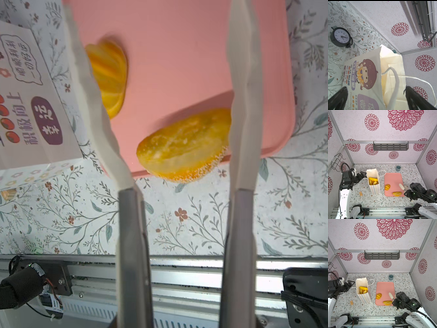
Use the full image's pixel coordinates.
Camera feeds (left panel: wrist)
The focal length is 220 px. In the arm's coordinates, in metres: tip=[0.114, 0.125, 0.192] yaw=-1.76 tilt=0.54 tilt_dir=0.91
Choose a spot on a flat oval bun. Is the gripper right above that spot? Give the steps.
Flat oval bun: pixel (184, 145)
Where the gripper would land: (258, 201)
Offset right in the picture: about -0.063 m
Offset up in the picture: about 0.062 m
Picture right, in the arm's axes = (cos(yaw), sin(yaw)) = (cos(-1.76), sin(-1.76)) = (-0.188, -0.982)
Picture up, in the arm's axes = (-sin(yaw), cos(yaw)) = (0.982, -0.188)
Move = offset right * picture right + offset up * picture up = -0.063 * (-0.188, -0.982) + 0.062 * (0.982, -0.188) = (0.073, 0.050) m
Target = tip + move = (0.114, 0.125) + (0.073, 0.050) = (0.187, 0.175) m
Distance to move = sqrt(0.073^2 + 0.050^2) = 0.088 m
Lined up (within 0.02 m)? 0.088 >= 0.02, so no
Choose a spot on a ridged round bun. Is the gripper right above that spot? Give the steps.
Ridged round bun: pixel (109, 74)
Where the gripper would land: (258, 201)
Offset right in the picture: about -0.178 m
Offset up in the picture: about 0.139 m
Picture right, in the arm's axes = (cos(yaw), sin(yaw)) = (cos(-1.76), sin(-1.76)) = (-0.188, -0.982)
Picture up, in the arm's axes = (-sin(yaw), cos(yaw)) = (0.982, -0.188)
Move = offset right * picture right + offset up * picture up = -0.178 * (-0.188, -0.982) + 0.139 * (0.982, -0.188) = (0.170, 0.149) m
Target = tip + move = (0.114, 0.125) + (0.170, 0.149) = (0.284, 0.274) m
Distance to move = sqrt(0.170^2 + 0.149^2) = 0.226 m
Lined up (within 0.02 m)? 0.226 >= 0.02, so no
